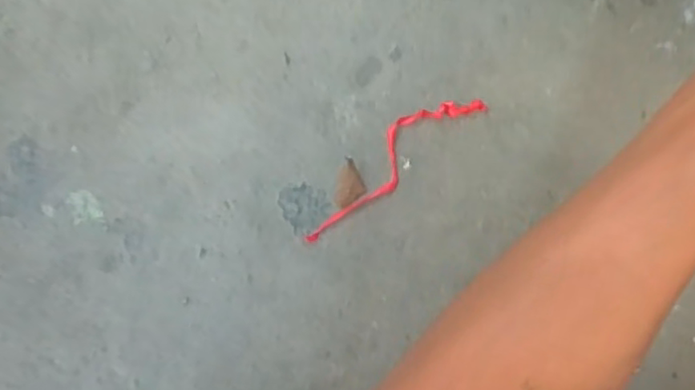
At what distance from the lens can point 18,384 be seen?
0.60 m

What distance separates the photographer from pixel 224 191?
593mm

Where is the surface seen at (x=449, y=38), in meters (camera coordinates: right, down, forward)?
(0.096, -0.148, 0.606)

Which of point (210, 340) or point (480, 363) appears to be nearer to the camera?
point (480, 363)

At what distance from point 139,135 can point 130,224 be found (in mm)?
84

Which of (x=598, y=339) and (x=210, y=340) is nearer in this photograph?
(x=598, y=339)

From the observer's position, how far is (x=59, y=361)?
592mm

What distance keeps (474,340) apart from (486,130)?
1.209 ft

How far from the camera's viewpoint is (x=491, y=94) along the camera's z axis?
61.0 cm

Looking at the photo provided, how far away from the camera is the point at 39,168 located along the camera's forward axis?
587 mm

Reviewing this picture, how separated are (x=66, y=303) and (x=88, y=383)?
7.8cm

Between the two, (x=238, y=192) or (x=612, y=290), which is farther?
(x=238, y=192)

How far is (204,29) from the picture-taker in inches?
23.28

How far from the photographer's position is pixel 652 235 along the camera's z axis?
27.2cm

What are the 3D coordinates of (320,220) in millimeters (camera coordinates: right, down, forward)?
(-26, 24, 599)

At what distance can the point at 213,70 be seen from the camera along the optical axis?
59.6 centimetres

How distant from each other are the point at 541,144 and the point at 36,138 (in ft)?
1.55

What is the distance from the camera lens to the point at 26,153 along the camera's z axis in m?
0.59

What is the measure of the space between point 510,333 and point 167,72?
44.3cm

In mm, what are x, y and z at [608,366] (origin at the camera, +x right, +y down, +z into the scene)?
(107, 71, 268)

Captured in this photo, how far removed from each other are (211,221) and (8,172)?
191 millimetres
